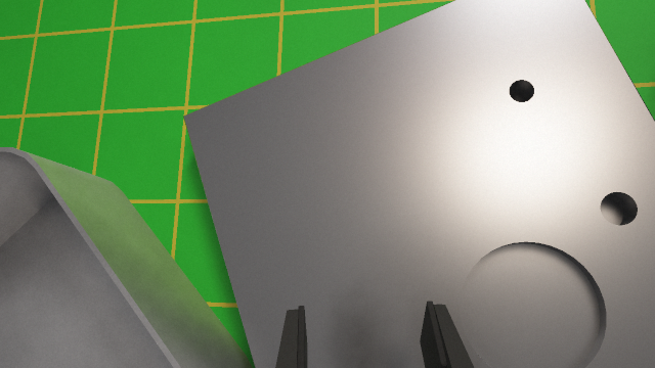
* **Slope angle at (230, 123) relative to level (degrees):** 0 degrees
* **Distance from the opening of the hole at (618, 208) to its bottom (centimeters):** 1 cm
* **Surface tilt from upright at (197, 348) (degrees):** 0 degrees
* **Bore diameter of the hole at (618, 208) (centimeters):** 1 cm
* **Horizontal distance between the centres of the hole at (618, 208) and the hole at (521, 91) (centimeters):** 5 cm
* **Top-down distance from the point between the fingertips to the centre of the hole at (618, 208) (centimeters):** 9 cm
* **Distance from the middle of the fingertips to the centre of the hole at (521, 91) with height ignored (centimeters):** 9 cm
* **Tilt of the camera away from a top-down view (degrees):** 17 degrees
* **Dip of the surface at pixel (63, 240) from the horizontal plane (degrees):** 0 degrees
